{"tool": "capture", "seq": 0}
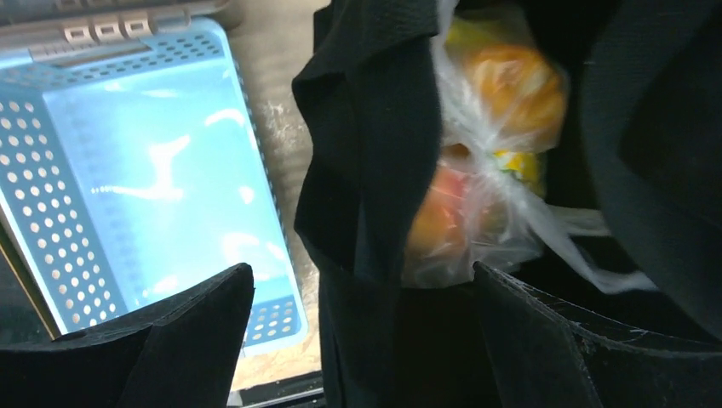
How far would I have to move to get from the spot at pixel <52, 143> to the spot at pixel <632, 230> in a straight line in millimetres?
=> roughly 475mm
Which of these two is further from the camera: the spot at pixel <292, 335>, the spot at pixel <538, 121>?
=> It's the spot at pixel <292, 335>.
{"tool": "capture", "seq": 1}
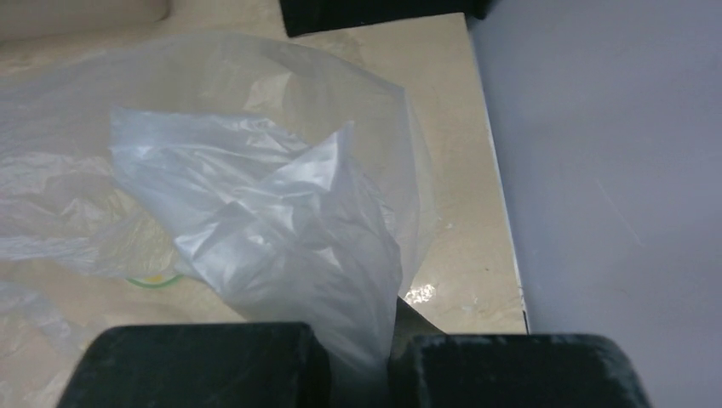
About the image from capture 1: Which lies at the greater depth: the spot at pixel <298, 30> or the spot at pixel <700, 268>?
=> My answer is the spot at pixel <298, 30>.
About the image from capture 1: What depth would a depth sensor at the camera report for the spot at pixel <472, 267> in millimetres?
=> Approximately 369mm.
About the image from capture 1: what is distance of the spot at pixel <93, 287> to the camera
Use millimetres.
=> 328mm or so.
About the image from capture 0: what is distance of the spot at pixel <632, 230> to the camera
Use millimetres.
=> About 170mm.
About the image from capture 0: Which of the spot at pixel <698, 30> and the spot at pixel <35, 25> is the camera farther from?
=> It would be the spot at pixel <35, 25>.
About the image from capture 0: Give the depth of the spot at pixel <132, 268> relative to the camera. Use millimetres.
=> The spot at pixel <132, 268> sits about 403mm away.
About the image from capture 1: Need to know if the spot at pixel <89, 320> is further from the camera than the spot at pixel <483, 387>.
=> Yes.
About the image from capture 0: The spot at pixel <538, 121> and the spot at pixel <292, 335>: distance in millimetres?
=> Best guess: 284mm.
